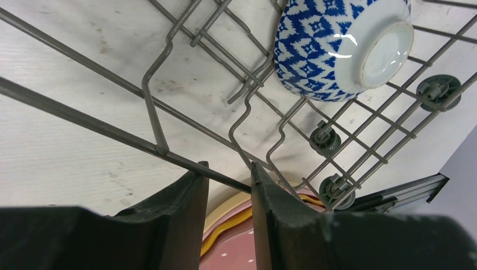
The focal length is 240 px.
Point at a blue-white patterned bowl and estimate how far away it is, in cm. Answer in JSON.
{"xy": [343, 39], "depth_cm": 15.6}
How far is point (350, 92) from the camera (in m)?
0.193
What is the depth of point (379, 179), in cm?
45.2
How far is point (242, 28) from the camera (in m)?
0.183
